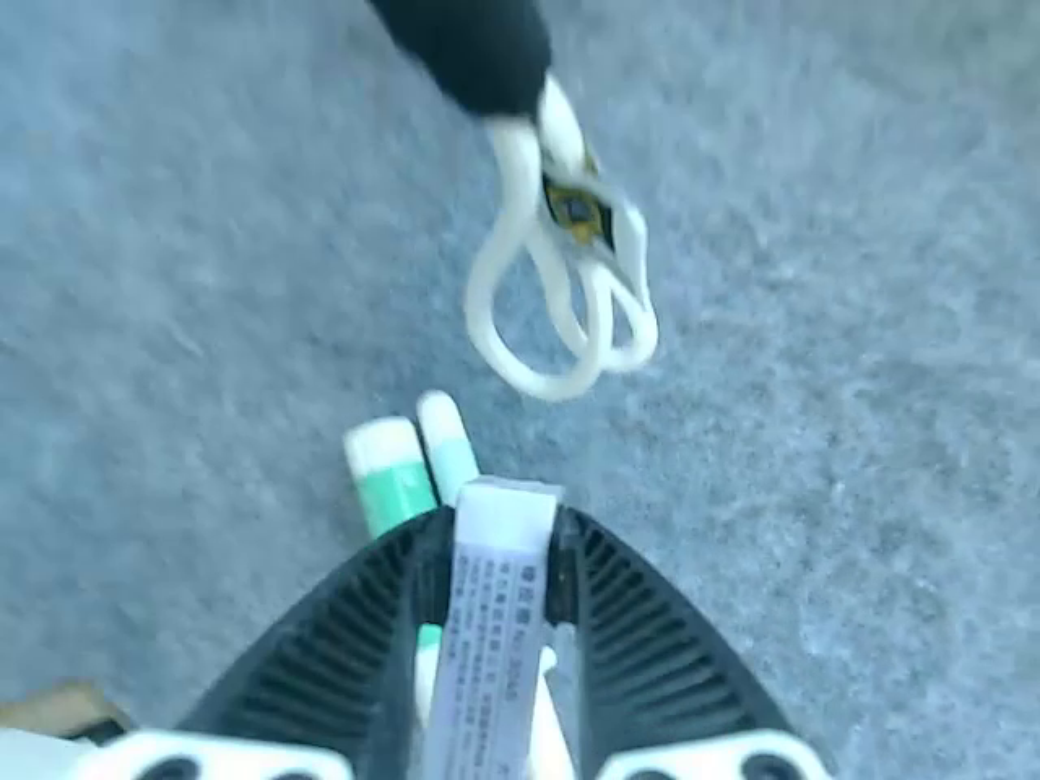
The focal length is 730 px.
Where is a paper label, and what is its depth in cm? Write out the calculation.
Location: (489, 650)
Endpoints: (445, 626), (543, 640)
Size in pixels = √((543 - 445)² + (640 - 626)²) = 99 px
True size ≈ 1.6 cm
Depth = focal length · true size / size in pixels = 730 · 1.6 / 99 = 11.8 cm
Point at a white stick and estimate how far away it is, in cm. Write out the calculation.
Location: (507, 507)
Endpoints: (445, 626), (542, 639)
Size in pixels = √((542 - 445)² + (639 - 626)²) = 98 px
True size ≈ 1.6 cm
Depth = focal length · true size / size in pixels = 730 · 1.6 / 98 = 11.9 cm
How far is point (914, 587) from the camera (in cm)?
18.4
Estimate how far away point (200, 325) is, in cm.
22.6
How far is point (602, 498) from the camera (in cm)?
20.0
